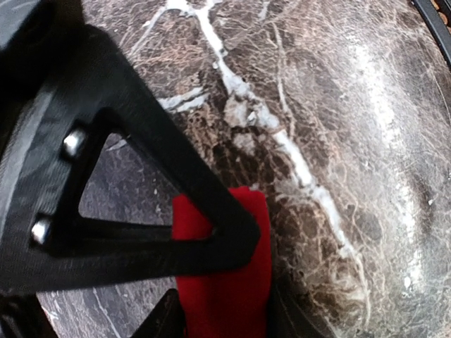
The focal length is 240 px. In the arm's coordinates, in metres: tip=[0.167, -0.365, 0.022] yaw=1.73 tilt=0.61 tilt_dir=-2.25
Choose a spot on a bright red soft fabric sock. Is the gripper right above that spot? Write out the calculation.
Bright red soft fabric sock: at (223, 303)
Where the gripper would land: (224, 295)
Offset right in the picture: about 0.006 m
Offset up in the picture: about 0.005 m (as if seen from straight overhead; perspective puts the point's pixel below the landing spot)
Picture right, in the arm's axes = (cos(yaw), sin(yaw)) = (cos(1.73), sin(1.73)) = (-0.159, 0.987)
Picture up, in the arm's axes = (-sin(yaw), cos(yaw)) = (-0.987, -0.159)
Move = offset right * picture right + offset up * picture up = 0.006 * (-0.159, 0.987) + 0.005 * (-0.987, -0.159) = (-0.006, 0.005) m
Target = tip + move = (0.167, -0.365) + (-0.006, 0.005) = (0.161, -0.360) m
Distance to move = sqrt((-0.006)^2 + 0.005^2) = 0.008 m
Lined up (within 0.02 m)? 0.008 < 0.02, so yes
